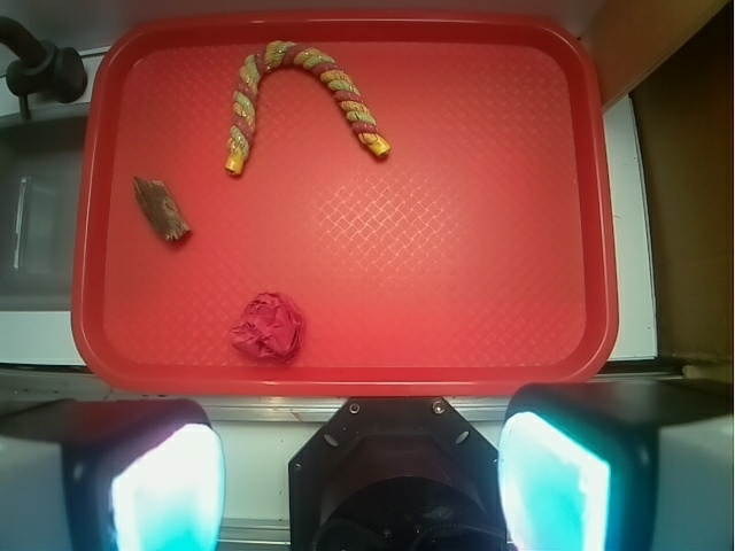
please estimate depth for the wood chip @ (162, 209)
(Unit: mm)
It's roughly 286 millimetres from the lens.
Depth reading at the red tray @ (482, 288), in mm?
Roughly 290 millimetres.
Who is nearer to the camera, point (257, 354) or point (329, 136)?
Point (257, 354), I think.
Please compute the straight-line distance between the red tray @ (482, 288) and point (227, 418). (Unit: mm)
That's roughly 220 millimetres.
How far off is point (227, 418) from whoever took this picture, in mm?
About 289 millimetres.
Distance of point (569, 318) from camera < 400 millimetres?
yes
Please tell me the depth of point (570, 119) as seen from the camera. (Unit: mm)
302 millimetres.
